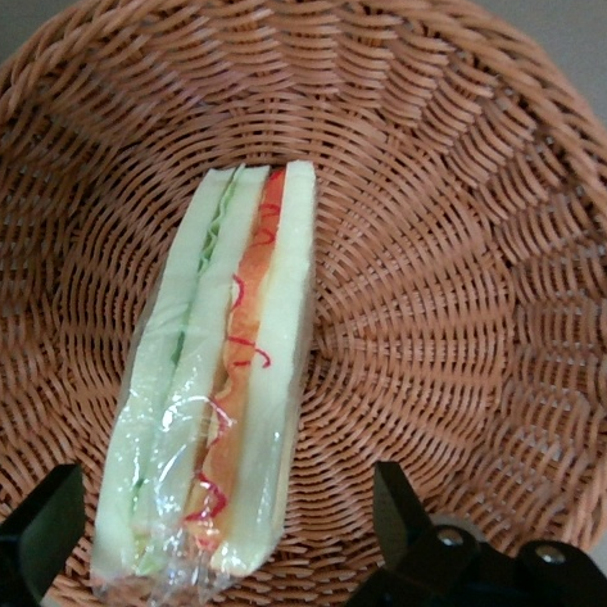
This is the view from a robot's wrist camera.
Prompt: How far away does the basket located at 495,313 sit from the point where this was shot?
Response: about 22.0 centimeters

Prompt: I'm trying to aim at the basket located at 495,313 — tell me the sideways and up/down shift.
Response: right: 10.2 centimeters, then up: 3.9 centimeters

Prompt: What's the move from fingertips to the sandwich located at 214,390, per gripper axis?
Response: left: 1.1 centimeters, then up: 2.9 centimeters, then back: 1.0 centimeters

